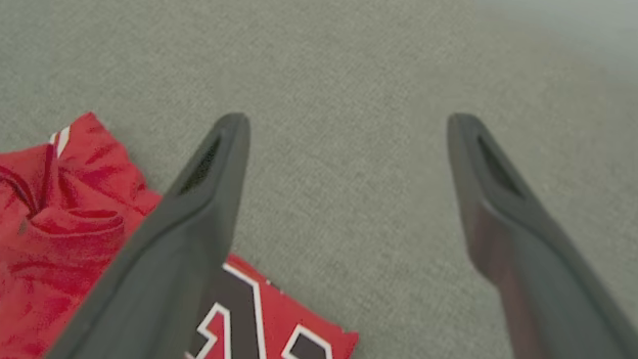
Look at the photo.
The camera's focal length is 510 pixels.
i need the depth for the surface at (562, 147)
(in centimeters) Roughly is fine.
approx. 32 centimeters

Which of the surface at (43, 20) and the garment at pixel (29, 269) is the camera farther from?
the surface at (43, 20)

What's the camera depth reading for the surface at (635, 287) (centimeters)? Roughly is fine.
approx. 28 centimeters

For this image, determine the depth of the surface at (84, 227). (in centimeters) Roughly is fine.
approx. 22 centimeters

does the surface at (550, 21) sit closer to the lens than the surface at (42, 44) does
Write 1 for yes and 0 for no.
0

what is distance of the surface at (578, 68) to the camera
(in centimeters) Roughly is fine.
approx. 37 centimeters

